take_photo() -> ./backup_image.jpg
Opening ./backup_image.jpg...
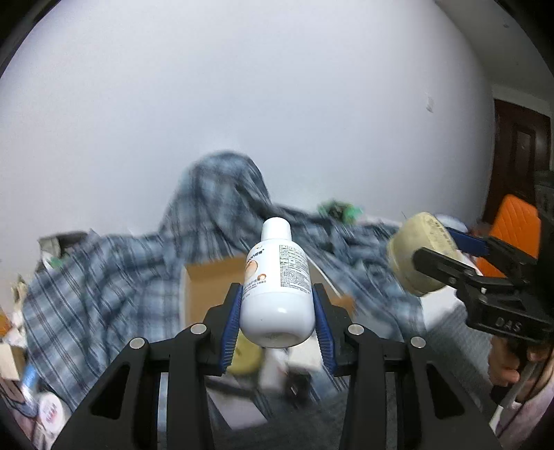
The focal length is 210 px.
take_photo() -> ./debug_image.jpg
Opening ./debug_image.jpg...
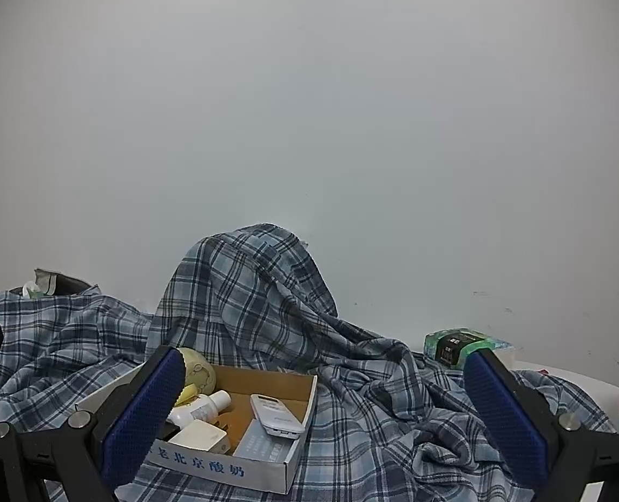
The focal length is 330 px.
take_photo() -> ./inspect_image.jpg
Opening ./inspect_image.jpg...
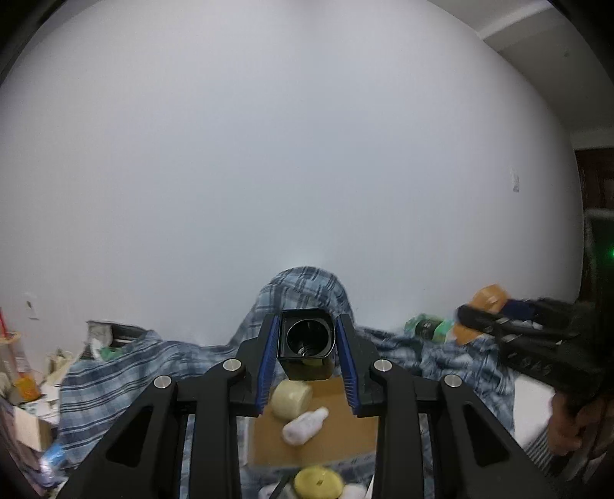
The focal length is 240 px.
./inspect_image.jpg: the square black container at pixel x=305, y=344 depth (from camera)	12 centimetres.
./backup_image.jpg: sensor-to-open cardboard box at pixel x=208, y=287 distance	39 centimetres.
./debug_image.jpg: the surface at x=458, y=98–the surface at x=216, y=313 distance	61 centimetres.
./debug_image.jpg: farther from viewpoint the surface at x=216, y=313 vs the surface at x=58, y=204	The surface at x=58, y=204.
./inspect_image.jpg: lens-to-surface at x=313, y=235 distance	58 centimetres.
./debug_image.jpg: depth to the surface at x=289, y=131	60 centimetres.
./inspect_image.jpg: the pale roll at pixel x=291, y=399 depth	32 centimetres.
